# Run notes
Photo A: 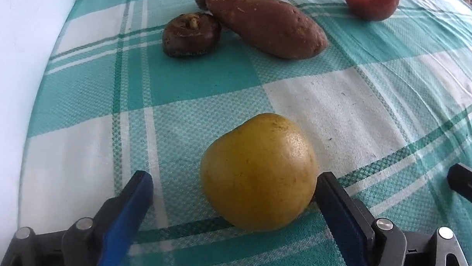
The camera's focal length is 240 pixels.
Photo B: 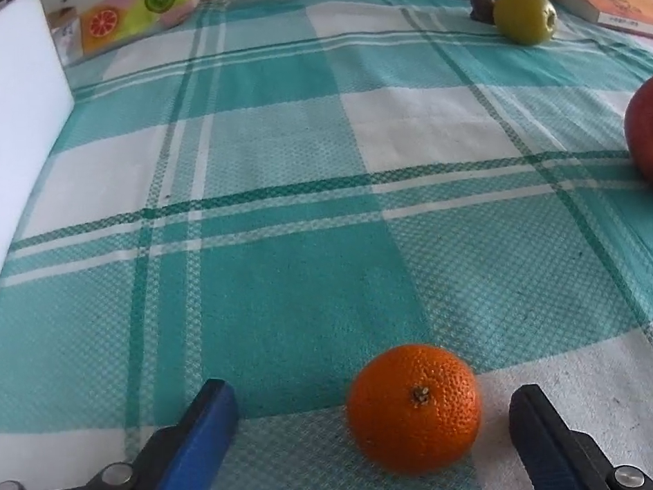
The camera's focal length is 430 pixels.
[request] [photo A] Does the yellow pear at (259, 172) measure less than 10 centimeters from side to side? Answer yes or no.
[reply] Yes.
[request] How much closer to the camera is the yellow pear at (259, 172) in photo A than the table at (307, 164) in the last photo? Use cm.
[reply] 10.5 centimeters.
